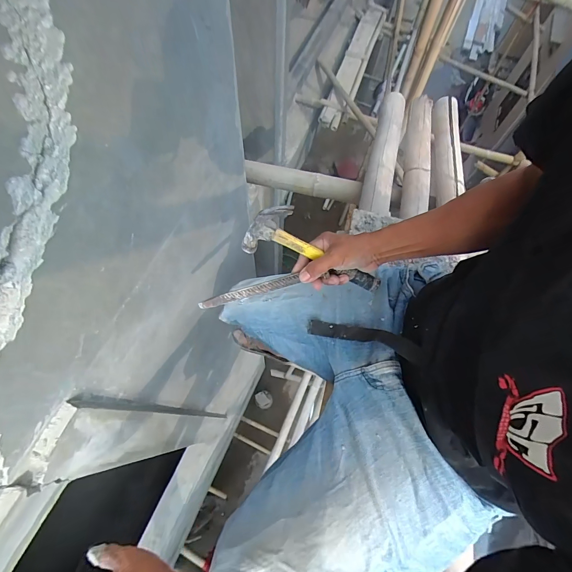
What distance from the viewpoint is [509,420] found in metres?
0.27

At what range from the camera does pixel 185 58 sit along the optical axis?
1.313 ft

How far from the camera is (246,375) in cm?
230.6

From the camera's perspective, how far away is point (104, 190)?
1.172 feet

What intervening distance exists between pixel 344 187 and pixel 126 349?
72.3cm

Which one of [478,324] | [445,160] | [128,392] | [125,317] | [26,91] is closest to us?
[26,91]

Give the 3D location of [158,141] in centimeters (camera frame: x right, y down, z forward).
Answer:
(-16.3, -18.5, 41.4)

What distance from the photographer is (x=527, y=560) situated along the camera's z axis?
0.20 metres

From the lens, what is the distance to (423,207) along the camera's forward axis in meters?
0.80

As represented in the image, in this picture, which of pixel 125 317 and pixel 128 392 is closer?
pixel 125 317

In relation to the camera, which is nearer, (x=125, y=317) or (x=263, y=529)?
(x=263, y=529)

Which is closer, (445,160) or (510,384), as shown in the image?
(510,384)

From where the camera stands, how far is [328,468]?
440mm

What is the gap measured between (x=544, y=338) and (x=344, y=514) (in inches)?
12.54

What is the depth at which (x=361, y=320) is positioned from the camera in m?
0.52

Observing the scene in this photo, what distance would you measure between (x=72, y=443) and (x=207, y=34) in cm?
59.5

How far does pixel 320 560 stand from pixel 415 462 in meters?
0.17

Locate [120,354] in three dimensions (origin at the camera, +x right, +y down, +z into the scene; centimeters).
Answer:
(-27.4, 11.3, 53.5)

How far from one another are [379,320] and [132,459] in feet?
2.08

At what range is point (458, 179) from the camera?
85.5 centimetres

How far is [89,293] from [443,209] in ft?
1.58

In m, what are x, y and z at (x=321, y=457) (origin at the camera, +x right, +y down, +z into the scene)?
(0.050, 0.243, 0.456)

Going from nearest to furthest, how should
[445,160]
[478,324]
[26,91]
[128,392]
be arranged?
[26,91] → [478,324] → [128,392] → [445,160]
